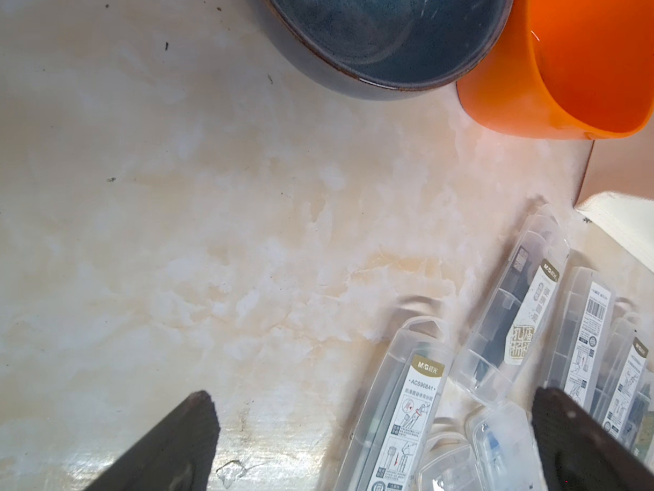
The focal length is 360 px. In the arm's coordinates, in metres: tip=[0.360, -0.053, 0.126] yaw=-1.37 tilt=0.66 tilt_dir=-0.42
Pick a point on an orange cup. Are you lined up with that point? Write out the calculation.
Orange cup: at (554, 59)
Going straight down, the gripper lands at: (286, 321)
Offset right in the image ≈ 0.194 m
Offset up in the image ≈ 0.167 m
Image right, in the arm's axes = (cos(yaw), sin(yaw)) = (cos(-1.37), sin(-1.37)) = (0.199, -0.980)
Image up, in the arm's axes = (-sin(yaw), cos(yaw)) = (0.980, 0.199)
Move = offset right × image right + offset up × image up = 0.194 × (0.199, -0.980) + 0.167 × (0.980, 0.199) = (0.202, -0.157) m
Target = tip + move = (0.360, -0.053) + (0.202, -0.157) = (0.562, -0.210) m
Distance to move = √(0.202² + (-0.157)²) = 0.256 m
Lined up (within 0.02 m)? 0.256 ≥ 0.02, so no
